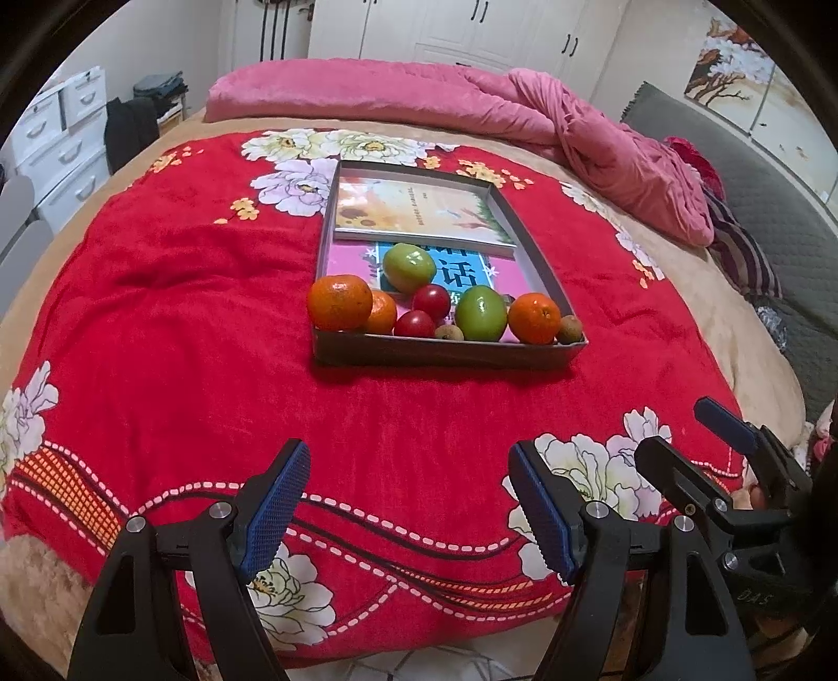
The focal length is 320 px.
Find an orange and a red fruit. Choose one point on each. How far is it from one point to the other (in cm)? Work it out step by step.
Orange: pixel (339, 304), depth ≈ 18.4 cm
Red fruit: pixel (414, 325), depth ≈ 23.2 cm
Offset across the image ≈ 4.5 cm
Depth offset = 23.2 − 18.4 = 4.8 cm
Total distance = √(offset across the image² + depth offset²) = √(4.5² + 4.8²) = 6.6 cm
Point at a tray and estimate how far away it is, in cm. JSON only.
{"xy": [525, 273], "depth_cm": 34.1}
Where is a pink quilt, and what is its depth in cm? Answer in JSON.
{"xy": [525, 107], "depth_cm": 65.1}
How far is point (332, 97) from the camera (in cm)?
54.3
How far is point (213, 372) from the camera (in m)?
0.197
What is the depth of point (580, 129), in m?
0.542
